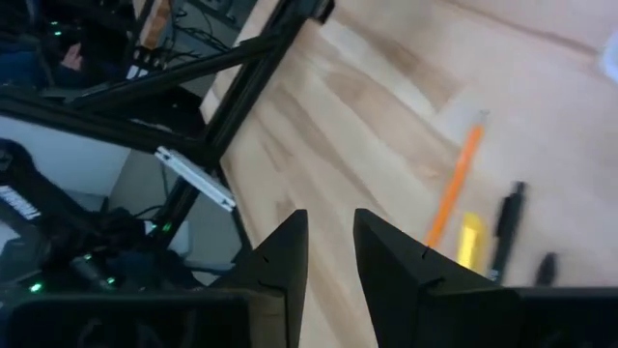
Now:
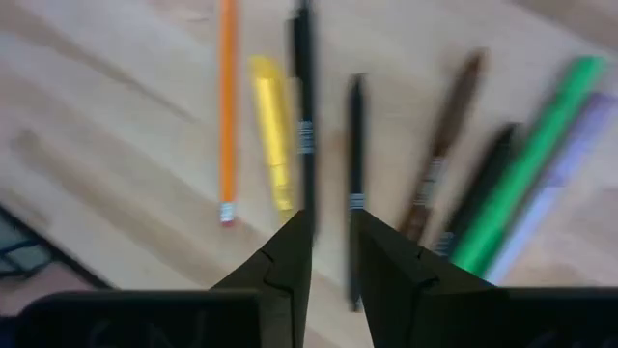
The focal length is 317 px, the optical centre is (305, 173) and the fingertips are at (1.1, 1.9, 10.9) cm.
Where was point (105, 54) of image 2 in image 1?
[361, 176]
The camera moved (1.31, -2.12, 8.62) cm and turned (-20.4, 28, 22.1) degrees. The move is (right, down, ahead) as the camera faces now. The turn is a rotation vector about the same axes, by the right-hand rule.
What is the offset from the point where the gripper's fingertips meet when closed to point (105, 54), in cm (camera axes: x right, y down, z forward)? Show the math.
Same point in image 1: (361, 176)
Lens distortion: small
With the camera's turn undone = (361, 176) rotated by (20.4, -28, -22.1) degrees = (175, 65)
Disparity in x = 175 - 105 = 70 px
Pixels from centre = 175 - 305 = -130 px
Depth = (focal length * move right - pixels from centre * move ahead) / disparity = (317 * 1.31 - (-130) * 8.62) / 70 = (415.27 - (-1120.6)) / 70 = 1535.87 / 70 = 21.9 cm
Right of the camera ~ -14.0 cm
Down from the camera ~ -8.4 cm
Offset = (right, down, depth) - fingertips = (-14.0, -8.4, 21.9) - (1.1, 1.9, 10.9) = (-15.1, -10.3, 11.0) cm
If I closed now, would that point be between the fingertips? no
